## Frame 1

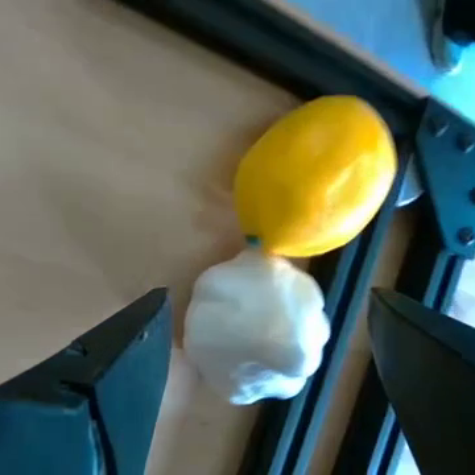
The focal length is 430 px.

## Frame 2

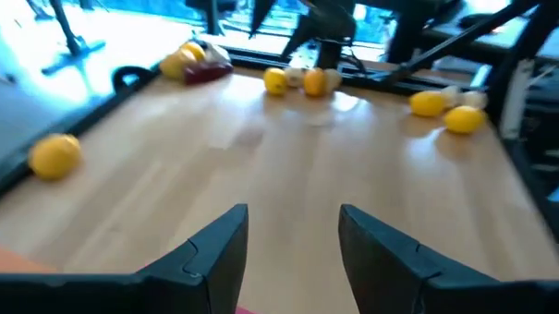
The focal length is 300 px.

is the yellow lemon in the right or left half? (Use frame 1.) right
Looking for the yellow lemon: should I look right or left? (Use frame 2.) left
